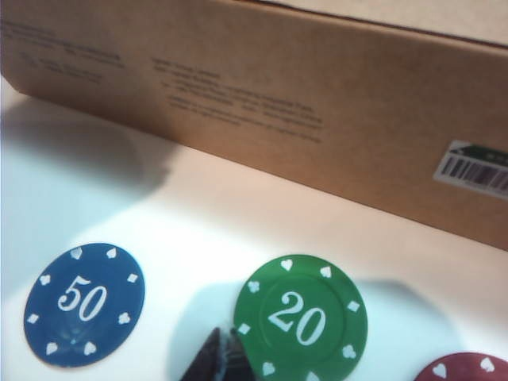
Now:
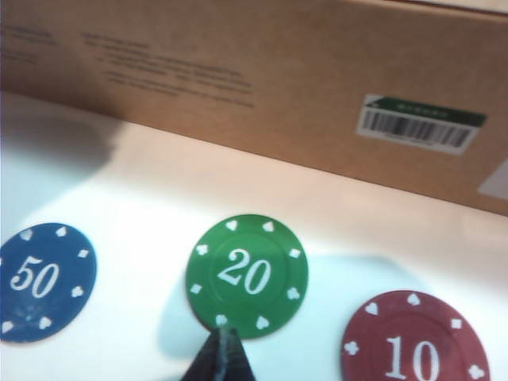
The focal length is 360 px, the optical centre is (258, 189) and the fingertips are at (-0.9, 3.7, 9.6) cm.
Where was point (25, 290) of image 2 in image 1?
[72, 312]
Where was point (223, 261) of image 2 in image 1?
[275, 302]
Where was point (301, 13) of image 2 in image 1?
[393, 56]
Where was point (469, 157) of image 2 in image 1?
out of view
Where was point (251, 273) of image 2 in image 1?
[304, 321]
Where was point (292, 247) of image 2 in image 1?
[351, 299]
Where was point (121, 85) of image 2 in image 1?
[183, 110]
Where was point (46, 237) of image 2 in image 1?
[96, 258]
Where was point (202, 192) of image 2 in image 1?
[256, 225]
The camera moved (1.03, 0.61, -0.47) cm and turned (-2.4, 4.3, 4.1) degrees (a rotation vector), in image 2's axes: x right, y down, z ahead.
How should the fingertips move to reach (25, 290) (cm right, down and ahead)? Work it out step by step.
In image 1: (72, 312)
Lens distortion: small
Corrected for the turn = (72, 312) rotated by (2.4, -4.3, -4.1) degrees = (49, 314)
Disparity in x = 49 - 25 = 24 px
Pixels from centre = 49 - 258 = -209 px
Depth = (focal length * move right - pixels from centre * move ahead) / disparity = (360 * 1.03 - (-209) * (-0.47)) / 24 = (370.8 - 98.23) / 24 = 272.57 / 24 = 11.4 cm
Right of the camera = (x - centre x) * depth / focal length = (25 - 258) * 11.4 / 360 = -7.4 cm
Down from the camera = (y - centre y) * depth / focal length = (290 - 189) * 11.4 / 360 = 3.2 cm
From the fingertips = (right, down, depth) - fingertips = (-7.4, 3.2, 11.4) - (-0.9, 3.7, 9.6) = (-6.5, -0.5, 1.8) cm
Would the fingertips close on that exact spot? no
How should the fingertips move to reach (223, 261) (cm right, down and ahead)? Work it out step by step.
In image 1: (275, 302)
Lens distortion: small
Corrected for the turn = (275, 302) rotated by (2.4, -4.3, -4.1) degrees = (255, 285)
Disparity in x = 255 - 223 = 32 px
Pixels from centre = 255 - 258 = -3 px
Depth = (focal length * move right - pixels from centre * move ahead) / disparity = (360 * 1.03 - (-3) * (-0.47)) / 32 = (370.8 - 1.41) / 32 = 369.39 / 32 = 11.5 cm
Right of the camera = (x - centre x) * depth / focal length = (223 - 258) * 11.5 / 360 = -1.1 cm
Down from the camera = (y - centre y) * depth / focal length = (261 - 189) * 11.5 / 360 = 2.3 cm
From the fingertips = (right, down, depth) - fingertips = (-1.1, 2.3, 11.5) - (-0.9, 3.7, 9.6) = (-0.2, -1.4, 1.9) cm
Would the fingertips close on that exact spot? no
